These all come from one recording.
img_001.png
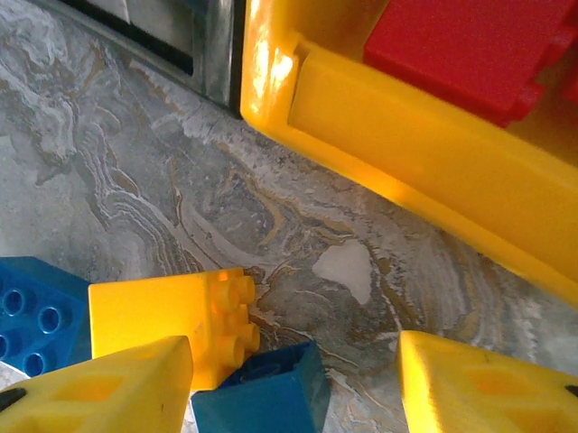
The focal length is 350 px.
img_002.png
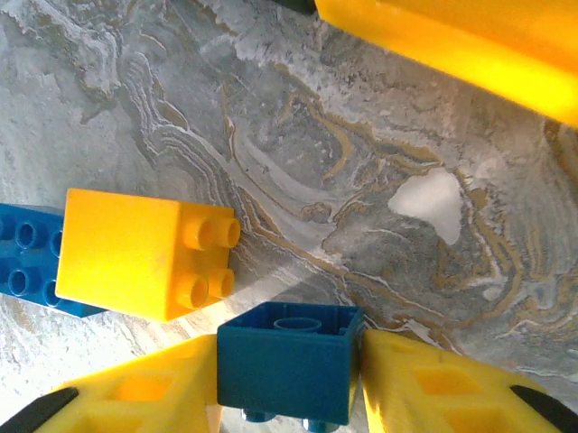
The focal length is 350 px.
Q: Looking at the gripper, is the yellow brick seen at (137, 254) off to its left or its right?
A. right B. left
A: B.
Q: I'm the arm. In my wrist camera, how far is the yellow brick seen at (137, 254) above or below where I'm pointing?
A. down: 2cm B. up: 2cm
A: B.
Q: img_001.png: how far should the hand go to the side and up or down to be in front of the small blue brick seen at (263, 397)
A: Left: 1cm, down: 1cm.
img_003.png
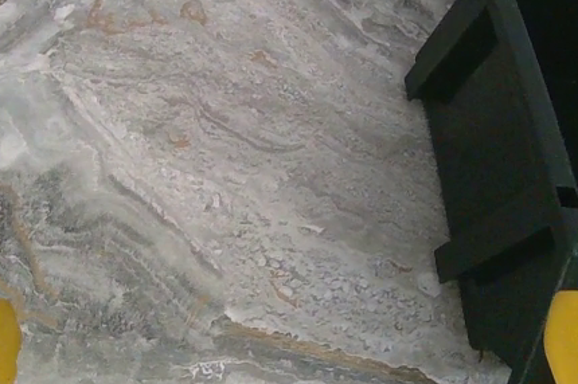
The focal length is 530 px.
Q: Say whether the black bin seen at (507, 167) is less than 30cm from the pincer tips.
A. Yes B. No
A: A.
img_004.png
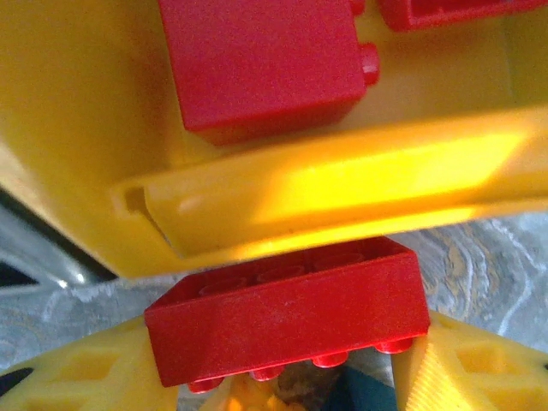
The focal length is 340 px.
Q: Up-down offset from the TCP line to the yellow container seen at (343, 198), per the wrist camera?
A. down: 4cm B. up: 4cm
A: B.
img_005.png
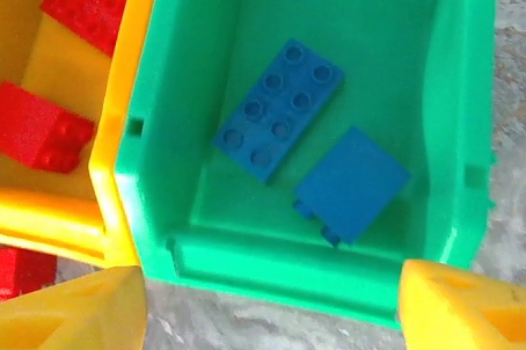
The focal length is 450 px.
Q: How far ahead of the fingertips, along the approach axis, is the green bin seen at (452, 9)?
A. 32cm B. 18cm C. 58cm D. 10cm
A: D.
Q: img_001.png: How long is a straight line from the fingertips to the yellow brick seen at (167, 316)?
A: 4cm.
